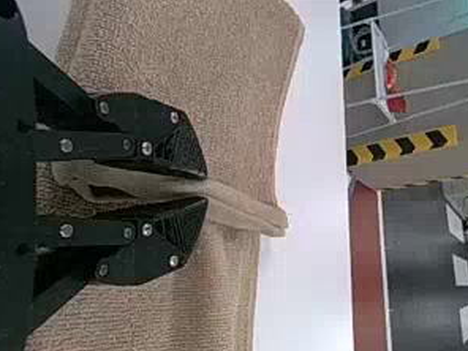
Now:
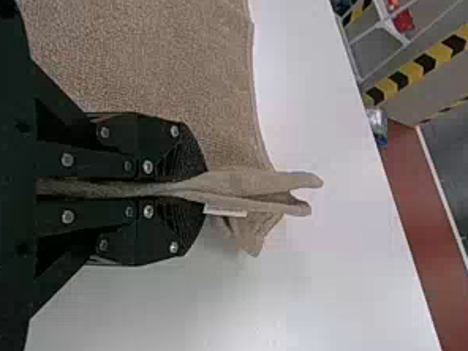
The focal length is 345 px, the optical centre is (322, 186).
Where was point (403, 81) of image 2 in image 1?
[380, 155]
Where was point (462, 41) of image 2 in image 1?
[443, 139]
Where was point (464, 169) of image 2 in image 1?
[409, 237]
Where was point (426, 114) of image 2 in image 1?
[391, 185]
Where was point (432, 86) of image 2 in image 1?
[404, 165]
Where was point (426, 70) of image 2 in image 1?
[403, 152]
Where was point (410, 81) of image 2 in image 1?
[386, 157]
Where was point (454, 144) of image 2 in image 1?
[407, 210]
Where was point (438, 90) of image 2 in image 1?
[409, 169]
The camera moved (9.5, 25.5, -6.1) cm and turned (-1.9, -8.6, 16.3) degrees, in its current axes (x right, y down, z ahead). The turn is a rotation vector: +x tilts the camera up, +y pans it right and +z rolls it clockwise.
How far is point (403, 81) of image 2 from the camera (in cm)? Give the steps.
In image 1: (380, 155)
Lens distortion: small
Corrected for the turn = (380, 155) rotated by (1.9, 8.6, -16.3) degrees = (421, 119)
Disparity in y = 119 - 81 = 38 px
Pixels from centre = 119 - 186 = -67 px
Depth = (focal length × move down - pixels from centre × move ahead) / disparity = (345 × 25.5 - (-67) × (-6.1)) / 38 = (8797.5 - 408.7) / 38 = 8388.8 / 38 = 220.8 cm
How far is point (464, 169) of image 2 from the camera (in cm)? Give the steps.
In image 1: (409, 237)
Lens distortion: small
Corrected for the turn = (409, 237) rotated by (1.9, 8.6, -16.3) degrees = (476, 193)
Disparity in y = 193 - 169 = 24 px
Pixels from centre = 193 - 186 = 7 px
Depth = (focal length × move down - pixels from centre × move ahead) / disparity = (345 × 25.5 - 7 × (-6.1)) / 24 = (8797.5 - (-42.7)) / 24 = 8840.2 / 24 = 368.3 cm
